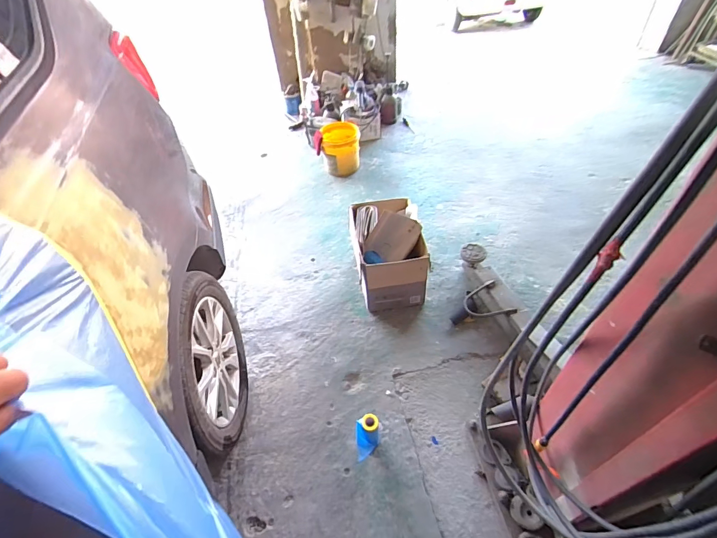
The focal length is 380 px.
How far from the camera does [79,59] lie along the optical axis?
90.8 centimetres

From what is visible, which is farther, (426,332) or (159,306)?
(426,332)

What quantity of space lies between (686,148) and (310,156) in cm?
248.2

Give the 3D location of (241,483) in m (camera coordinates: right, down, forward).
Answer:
(-0.407, 0.745, 1.327)

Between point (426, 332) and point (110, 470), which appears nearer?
point (110, 470)

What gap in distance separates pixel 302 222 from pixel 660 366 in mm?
1923

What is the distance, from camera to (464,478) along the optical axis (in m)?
1.285

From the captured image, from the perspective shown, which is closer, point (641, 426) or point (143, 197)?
point (641, 426)

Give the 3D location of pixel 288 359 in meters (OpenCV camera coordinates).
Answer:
(-0.304, 0.393, 1.648)

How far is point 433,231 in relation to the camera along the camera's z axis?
7.038 ft

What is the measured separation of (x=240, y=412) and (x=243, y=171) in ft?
5.957

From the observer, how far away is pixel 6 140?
2.090 ft

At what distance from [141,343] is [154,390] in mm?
107

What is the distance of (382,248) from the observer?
1.777 meters

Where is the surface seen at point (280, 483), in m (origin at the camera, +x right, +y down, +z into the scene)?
(-0.269, 0.740, 1.315)

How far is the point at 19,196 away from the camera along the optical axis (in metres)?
0.608

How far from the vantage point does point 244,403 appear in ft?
4.842

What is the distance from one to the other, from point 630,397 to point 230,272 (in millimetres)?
1789

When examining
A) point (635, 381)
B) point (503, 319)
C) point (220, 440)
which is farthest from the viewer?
point (503, 319)

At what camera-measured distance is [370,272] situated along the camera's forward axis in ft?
5.213

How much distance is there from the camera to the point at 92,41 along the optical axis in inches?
39.41

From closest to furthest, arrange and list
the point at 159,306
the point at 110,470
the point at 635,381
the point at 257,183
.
the point at 110,470
the point at 635,381
the point at 159,306
the point at 257,183

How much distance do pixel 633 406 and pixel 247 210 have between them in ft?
7.144
